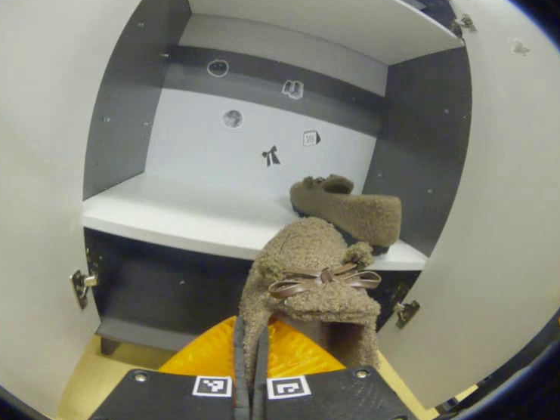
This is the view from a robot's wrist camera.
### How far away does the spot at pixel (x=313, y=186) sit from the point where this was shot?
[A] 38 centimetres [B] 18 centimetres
A

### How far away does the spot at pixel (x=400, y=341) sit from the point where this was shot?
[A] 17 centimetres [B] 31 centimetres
B

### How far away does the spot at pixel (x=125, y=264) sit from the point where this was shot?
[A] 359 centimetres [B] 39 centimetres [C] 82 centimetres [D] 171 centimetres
B

